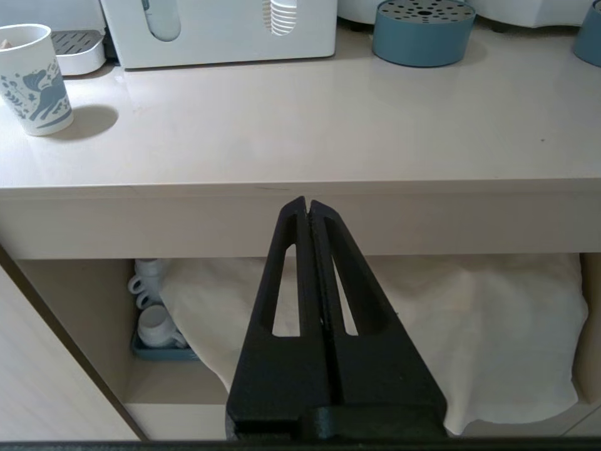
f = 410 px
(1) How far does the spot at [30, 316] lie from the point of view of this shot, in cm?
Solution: Roughly 46.5 centimeters from the viewpoint.
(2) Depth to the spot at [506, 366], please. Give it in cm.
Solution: Roughly 69.0 centimeters.
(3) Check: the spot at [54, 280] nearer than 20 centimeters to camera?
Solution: no
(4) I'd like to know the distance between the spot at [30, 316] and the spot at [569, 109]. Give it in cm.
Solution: It comes to 63.7 centimeters.
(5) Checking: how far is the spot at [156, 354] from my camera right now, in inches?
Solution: About 28.7 inches.
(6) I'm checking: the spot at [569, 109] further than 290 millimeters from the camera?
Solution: yes
